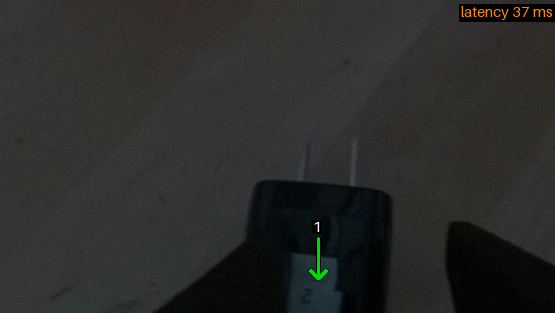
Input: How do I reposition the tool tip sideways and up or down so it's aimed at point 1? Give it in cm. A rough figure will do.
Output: left 1 cm, then down 0 cm
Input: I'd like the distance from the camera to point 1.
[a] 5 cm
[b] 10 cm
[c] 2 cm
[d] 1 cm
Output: [b] 10 cm
